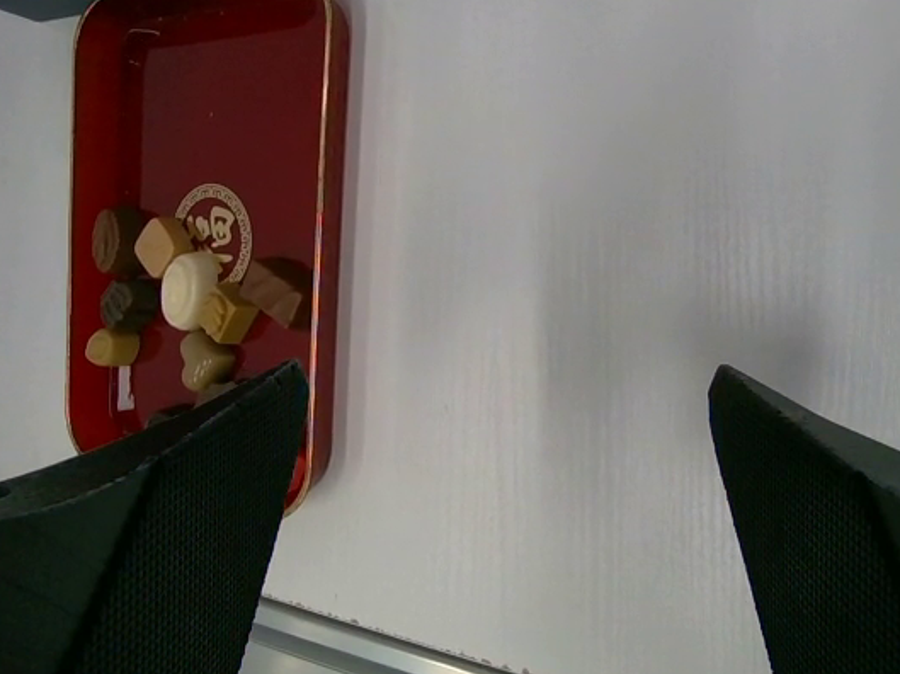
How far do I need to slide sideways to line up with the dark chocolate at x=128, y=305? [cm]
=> Maybe 19 centimeters to the left.
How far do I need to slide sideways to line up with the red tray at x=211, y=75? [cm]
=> Maybe 15 centimeters to the left.
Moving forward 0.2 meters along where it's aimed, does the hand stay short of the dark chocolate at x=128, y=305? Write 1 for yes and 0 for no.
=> 0
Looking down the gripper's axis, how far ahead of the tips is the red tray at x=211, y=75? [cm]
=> About 20 centimeters along the axis.
